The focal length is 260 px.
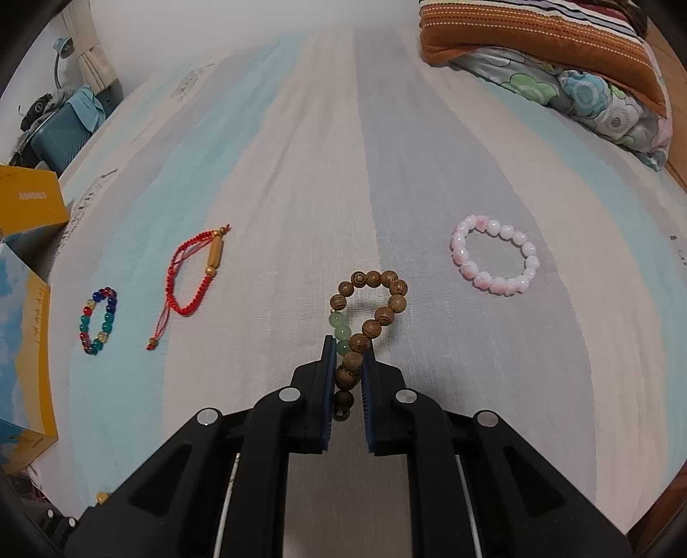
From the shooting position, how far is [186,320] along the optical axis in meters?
0.158

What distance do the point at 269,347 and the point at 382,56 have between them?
2.348ft

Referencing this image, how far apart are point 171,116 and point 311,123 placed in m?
0.434

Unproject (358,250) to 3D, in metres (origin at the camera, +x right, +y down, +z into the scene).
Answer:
(0.006, -0.020, 0.182)

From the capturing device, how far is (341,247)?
184 mm

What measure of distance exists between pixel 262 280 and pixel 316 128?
8.83 inches

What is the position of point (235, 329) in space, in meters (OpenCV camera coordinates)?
(-0.072, 0.031, 0.154)

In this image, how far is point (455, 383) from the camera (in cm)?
13.4

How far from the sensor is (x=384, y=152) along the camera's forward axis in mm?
251

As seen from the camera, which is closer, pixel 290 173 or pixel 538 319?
pixel 538 319

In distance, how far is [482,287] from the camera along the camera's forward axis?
0.160 metres

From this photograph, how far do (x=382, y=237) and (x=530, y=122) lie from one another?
0.406m

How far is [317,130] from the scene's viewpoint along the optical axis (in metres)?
0.288

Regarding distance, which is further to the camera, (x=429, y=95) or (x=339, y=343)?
(x=429, y=95)

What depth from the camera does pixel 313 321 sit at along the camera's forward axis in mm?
156

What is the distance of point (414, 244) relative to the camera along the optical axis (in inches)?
7.20

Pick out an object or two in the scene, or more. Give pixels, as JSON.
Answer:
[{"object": "brown wooden bead bracelet", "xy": [372, 305]}, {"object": "pillow", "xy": [541, 56]}, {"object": "pink bead bracelet", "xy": [494, 260]}]

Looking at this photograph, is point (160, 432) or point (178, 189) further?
point (178, 189)
